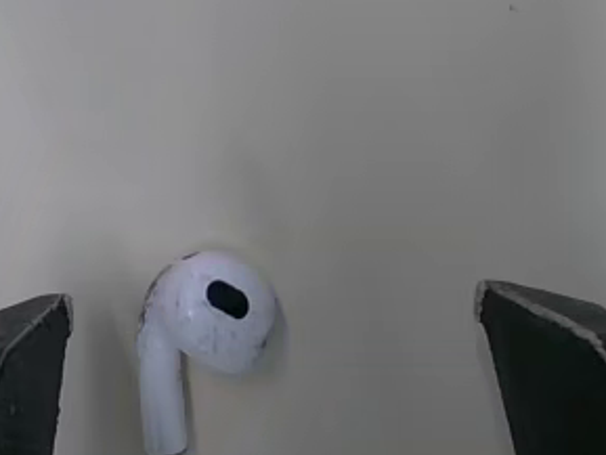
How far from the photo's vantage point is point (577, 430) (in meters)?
0.080

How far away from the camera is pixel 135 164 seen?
10.5cm

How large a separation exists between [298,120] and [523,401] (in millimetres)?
44

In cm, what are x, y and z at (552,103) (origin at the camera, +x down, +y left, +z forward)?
(-1.6, -3.2, 11.1)

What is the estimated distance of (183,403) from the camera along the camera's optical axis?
0.343ft

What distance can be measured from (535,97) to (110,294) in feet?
0.201

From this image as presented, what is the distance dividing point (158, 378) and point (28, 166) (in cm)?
3.2

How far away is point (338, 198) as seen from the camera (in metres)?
0.108

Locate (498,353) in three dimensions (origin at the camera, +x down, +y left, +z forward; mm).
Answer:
(15, -23, 101)

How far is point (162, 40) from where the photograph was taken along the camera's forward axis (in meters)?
0.104

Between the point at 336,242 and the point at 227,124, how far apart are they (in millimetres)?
21

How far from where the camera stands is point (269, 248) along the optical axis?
0.107 meters

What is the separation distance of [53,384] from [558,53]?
0.251ft

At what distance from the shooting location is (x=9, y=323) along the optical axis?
0.274ft

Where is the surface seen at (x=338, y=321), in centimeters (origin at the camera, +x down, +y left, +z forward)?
(1.3, -0.4, 10.9)

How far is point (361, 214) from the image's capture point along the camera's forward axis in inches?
4.27

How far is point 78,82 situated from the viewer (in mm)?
103
